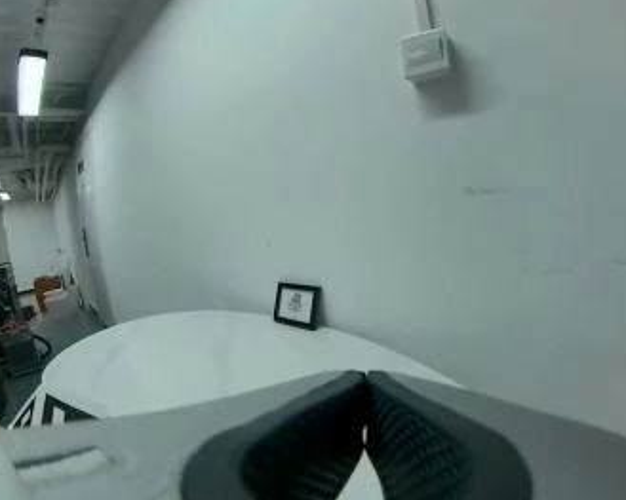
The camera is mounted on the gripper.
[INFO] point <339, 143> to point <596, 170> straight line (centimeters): 52.4
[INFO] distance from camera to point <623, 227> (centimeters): 30.3
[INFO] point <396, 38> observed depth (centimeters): 49.6
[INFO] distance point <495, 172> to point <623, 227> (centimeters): 24.6
